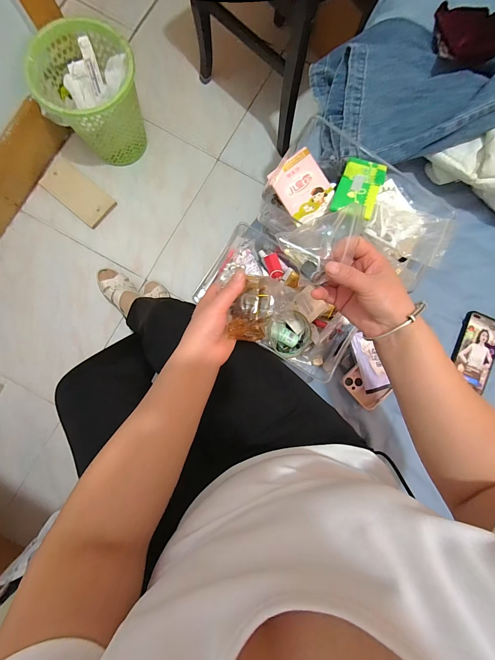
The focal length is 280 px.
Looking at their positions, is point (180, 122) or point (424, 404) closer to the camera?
point (424, 404)

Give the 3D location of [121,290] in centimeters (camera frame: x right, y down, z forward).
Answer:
(-37.8, -12.0, 83.6)

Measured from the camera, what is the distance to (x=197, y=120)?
1024 millimetres

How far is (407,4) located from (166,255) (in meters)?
0.834

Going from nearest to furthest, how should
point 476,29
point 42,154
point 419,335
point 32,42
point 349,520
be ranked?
point 349,520 → point 419,335 → point 476,29 → point 32,42 → point 42,154

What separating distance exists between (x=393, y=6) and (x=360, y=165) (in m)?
0.510

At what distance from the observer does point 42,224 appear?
959 millimetres

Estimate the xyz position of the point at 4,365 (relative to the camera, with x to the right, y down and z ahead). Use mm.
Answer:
(-803, 118, 924)

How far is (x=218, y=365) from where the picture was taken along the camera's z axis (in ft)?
1.134

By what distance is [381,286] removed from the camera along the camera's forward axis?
0.300 meters

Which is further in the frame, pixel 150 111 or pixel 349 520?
pixel 150 111

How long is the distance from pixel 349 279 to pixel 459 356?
37.9 centimetres

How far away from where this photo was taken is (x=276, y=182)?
1.348ft

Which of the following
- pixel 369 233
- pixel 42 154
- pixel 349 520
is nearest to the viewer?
pixel 349 520

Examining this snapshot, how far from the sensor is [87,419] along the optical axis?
0.483 m

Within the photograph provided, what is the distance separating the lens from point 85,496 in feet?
0.802

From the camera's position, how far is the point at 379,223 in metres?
0.376

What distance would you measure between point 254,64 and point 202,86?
0.668ft

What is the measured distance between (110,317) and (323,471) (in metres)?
0.869

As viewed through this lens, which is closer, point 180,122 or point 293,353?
point 293,353

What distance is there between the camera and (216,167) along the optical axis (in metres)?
0.998

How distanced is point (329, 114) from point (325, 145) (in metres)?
0.056

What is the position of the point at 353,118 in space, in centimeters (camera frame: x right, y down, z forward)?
(19.9, -39.6, 52.4)
